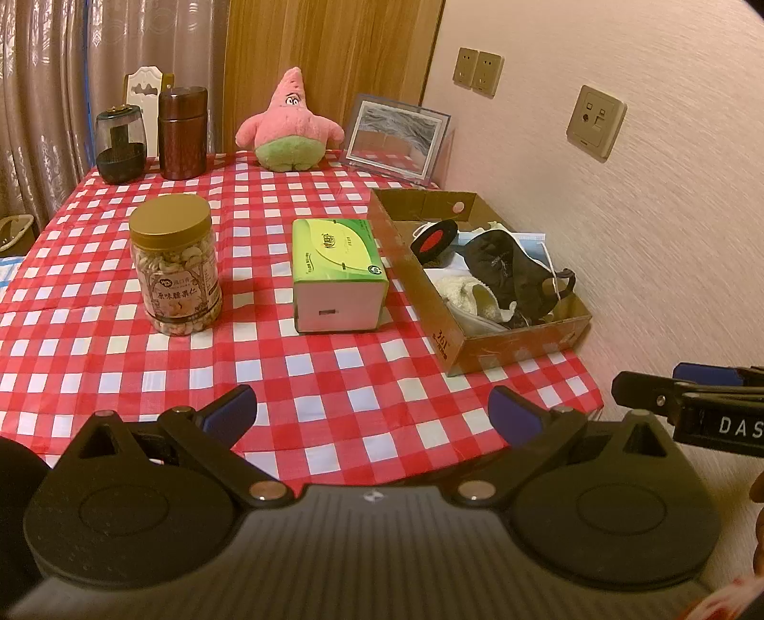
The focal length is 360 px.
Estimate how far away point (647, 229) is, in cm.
31.8
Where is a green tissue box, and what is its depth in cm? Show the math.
Pixel: (336, 274)
Endpoints: (292, 277), (386, 272)
Size in pixels = sqrt((386 - 292)**2 + (277 - 272)**2) = 94 px
Physical size ~ 9.6 cm
Distance = focal length * physical size / size in pixels = 360 * 9.6 / 94 = 36.8 cm
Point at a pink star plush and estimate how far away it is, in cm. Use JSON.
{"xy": [288, 131], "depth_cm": 65.0}
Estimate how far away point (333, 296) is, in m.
0.364
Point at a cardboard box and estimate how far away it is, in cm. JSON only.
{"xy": [518, 342], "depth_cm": 37.6}
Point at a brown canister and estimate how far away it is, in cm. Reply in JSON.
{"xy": [182, 131], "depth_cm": 58.3}
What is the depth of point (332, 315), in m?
0.383
